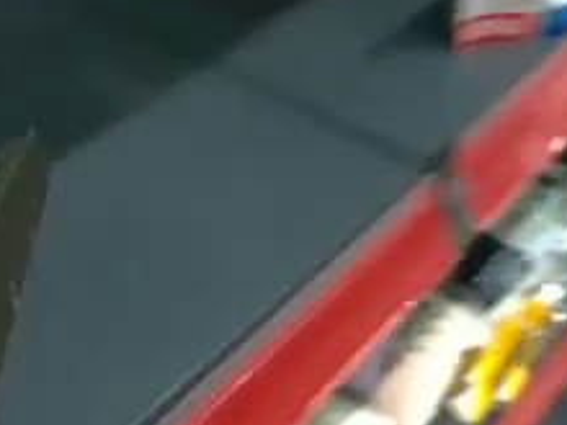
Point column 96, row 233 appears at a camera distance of 36.7 cm.
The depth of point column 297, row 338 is 33.2 cm.
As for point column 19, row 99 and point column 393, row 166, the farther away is point column 19, row 99.
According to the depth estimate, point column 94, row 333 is 32.7 cm from the camera.
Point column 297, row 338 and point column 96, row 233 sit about 10.1 cm from each other.
